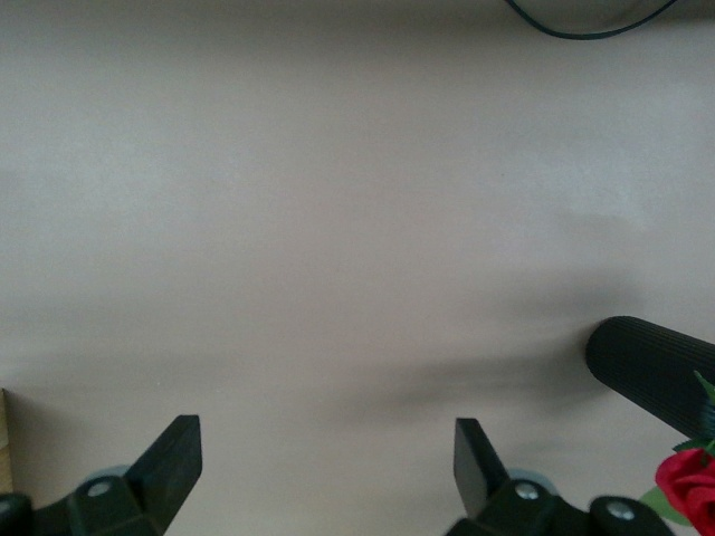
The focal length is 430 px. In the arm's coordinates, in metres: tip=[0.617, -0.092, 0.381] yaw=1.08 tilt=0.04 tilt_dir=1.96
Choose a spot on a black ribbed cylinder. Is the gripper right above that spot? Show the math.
Black ribbed cylinder: pixel (655, 367)
Where the gripper would land: (341, 291)
Error right in the picture ≈ 0.315 m
Error up in the picture ≈ -0.066 m
Picture right, in the arm's axes = (cos(yaw), sin(yaw)) = (cos(1.08), sin(1.08)) = (0.471, 0.882)
Picture up, in the arm's axes = (-sin(yaw), cos(yaw)) = (-0.882, 0.471)
Move = error right * picture right + error up * picture up = 0.315 * (0.471, 0.882) + (-0.066) * (-0.882, 0.471) = (0.207, 0.247) m
New position = tip + move = (0.617, -0.092) + (0.207, 0.247) = (0.824, 0.155) m
Distance to move = sqrt(0.207^2 + 0.247^2) = 0.322 m
Lined up (within 0.02 m)? 0.322 >= 0.02, so no
